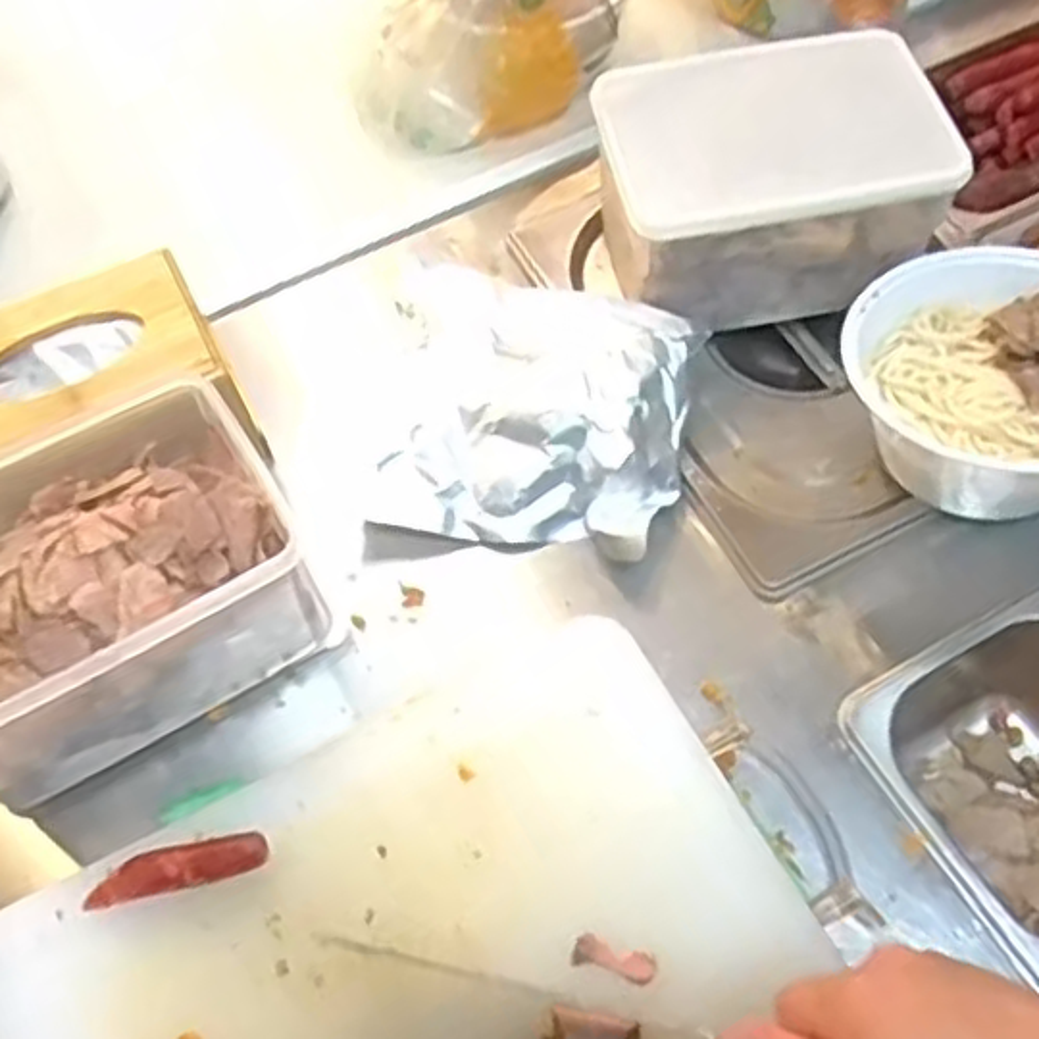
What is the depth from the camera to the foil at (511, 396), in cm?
65.3
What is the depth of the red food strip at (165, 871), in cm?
51.1
